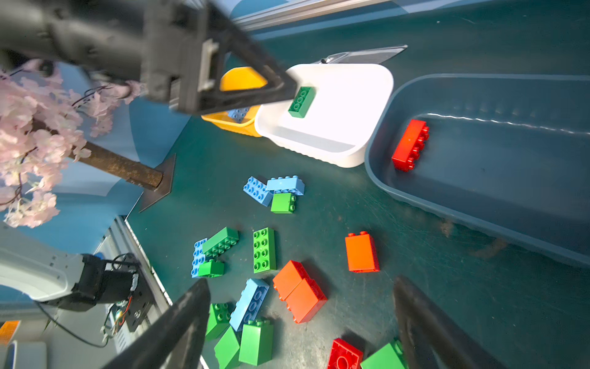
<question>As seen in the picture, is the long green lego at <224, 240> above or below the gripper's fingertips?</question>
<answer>Above</answer>
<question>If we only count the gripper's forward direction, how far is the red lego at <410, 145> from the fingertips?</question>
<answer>Around 0.202 meters</answer>
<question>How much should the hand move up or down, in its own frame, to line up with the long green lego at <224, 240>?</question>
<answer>0.198 meters down</answer>
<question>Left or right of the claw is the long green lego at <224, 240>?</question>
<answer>Left</answer>
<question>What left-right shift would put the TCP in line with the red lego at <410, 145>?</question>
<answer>0.158 meters right</answer>
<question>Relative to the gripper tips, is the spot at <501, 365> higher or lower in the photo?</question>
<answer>Lower</answer>
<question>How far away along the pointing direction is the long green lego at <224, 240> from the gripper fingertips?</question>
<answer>Around 0.231 meters</answer>
